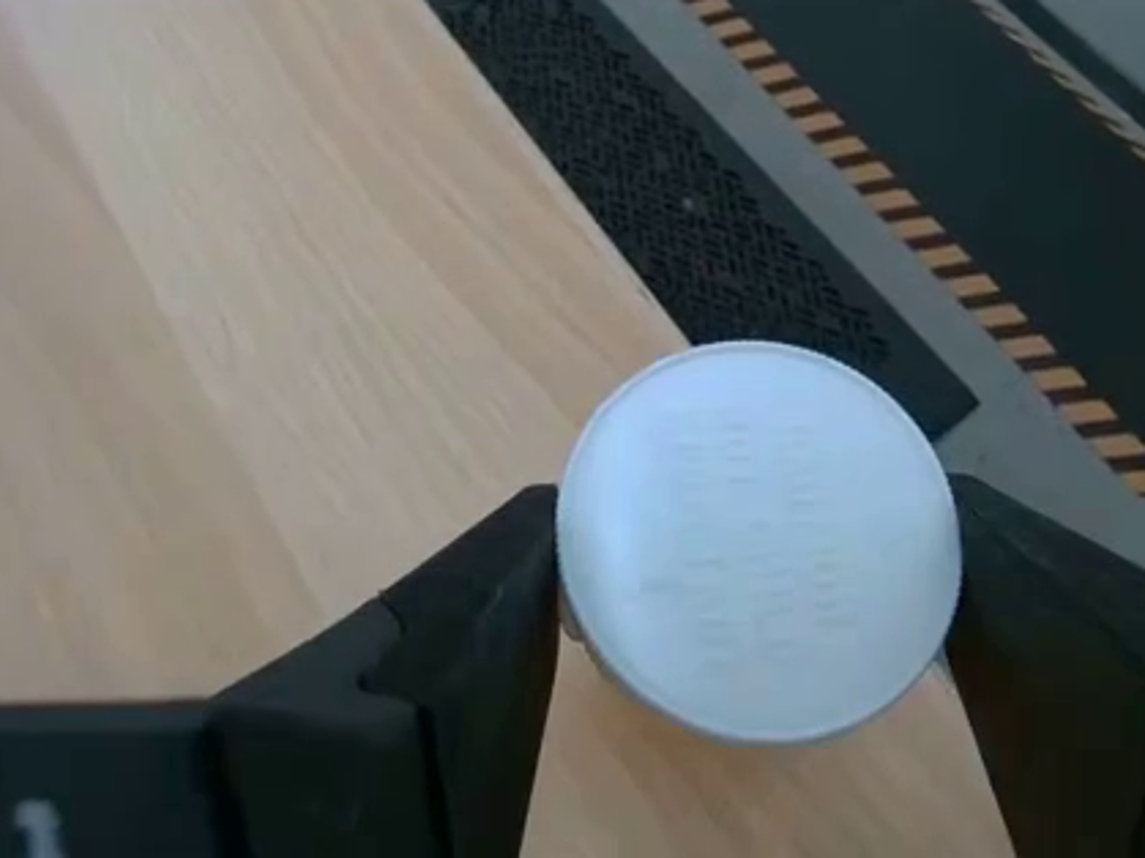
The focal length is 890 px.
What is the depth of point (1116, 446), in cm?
129.9
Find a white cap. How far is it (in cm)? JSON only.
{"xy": [758, 506], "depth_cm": 9.5}
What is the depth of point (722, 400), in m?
0.100
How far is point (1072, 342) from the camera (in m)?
1.374
